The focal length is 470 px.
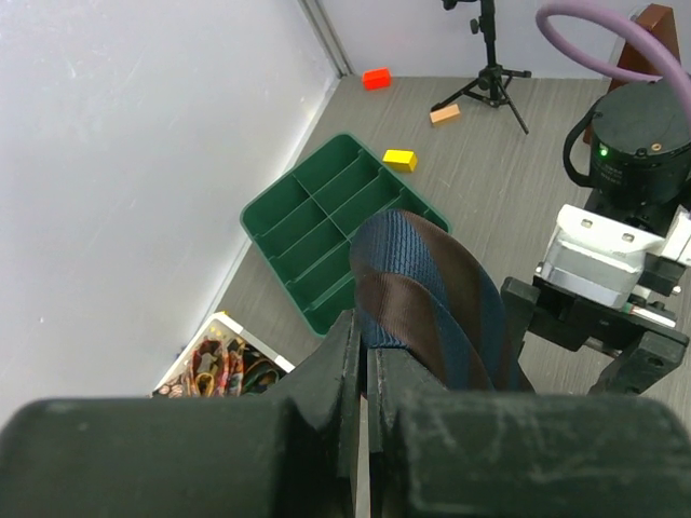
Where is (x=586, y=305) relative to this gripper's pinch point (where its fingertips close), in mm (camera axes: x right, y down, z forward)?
(136, 9, 114)

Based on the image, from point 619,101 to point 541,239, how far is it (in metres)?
0.408

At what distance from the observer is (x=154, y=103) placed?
2.284 ft

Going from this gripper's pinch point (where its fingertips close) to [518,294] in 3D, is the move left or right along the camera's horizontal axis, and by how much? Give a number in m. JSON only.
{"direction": "right", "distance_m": 0.100}

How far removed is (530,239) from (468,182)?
0.146 metres

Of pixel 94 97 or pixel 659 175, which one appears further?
pixel 94 97

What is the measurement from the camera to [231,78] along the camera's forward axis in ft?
2.629

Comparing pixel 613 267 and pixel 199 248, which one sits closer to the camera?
pixel 613 267

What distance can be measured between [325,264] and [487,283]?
1.840 ft

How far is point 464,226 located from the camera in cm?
70.7

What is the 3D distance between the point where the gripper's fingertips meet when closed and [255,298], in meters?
0.671

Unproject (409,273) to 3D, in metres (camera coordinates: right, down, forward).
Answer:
(0.018, 0.004, 0.133)

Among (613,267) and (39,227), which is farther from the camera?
(39,227)

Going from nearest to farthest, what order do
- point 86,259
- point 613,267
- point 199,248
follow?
point 613,267, point 86,259, point 199,248

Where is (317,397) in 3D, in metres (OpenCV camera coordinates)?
(-0.004, 0.023, 0.078)

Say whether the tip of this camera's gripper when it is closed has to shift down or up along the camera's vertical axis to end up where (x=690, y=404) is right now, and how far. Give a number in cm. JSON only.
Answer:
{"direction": "down", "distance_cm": 14.1}

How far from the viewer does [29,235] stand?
59.3cm

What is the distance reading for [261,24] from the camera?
83.3 centimetres

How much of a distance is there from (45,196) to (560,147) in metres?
0.724

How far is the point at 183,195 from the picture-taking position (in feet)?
2.499

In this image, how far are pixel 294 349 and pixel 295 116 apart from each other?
19.05 inches

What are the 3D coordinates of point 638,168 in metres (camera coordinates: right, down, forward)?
(0.164, -0.050, 0.250)

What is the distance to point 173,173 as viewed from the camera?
741 millimetres

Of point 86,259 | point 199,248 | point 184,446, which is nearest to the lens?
point 184,446

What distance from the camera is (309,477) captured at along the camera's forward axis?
0.050 m

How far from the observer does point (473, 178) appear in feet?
2.434

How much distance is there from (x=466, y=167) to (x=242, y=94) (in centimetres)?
40.9
